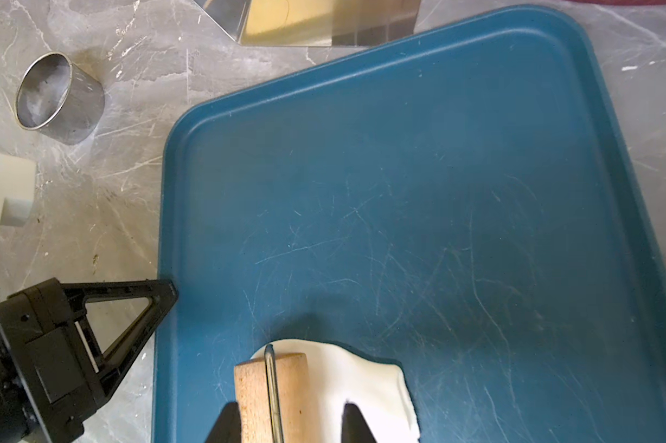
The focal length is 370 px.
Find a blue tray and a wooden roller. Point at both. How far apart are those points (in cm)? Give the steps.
Blue tray: at (486, 197), depth ≈ 19.1 cm
Wooden roller: at (261, 395), depth ≈ 17.5 cm
Difference in the image plane ≈ 14.6 cm
Depth difference = 19.1 − 17.5 = 1.6 cm
Distance = √(difference in the image plane² + depth difference²) = √(14.6² + 1.6²) = 14.7 cm
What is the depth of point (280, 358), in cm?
18.6
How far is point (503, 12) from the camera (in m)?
0.204
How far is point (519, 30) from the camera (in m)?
0.205
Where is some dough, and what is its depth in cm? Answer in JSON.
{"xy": [372, 395], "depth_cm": 18.9}
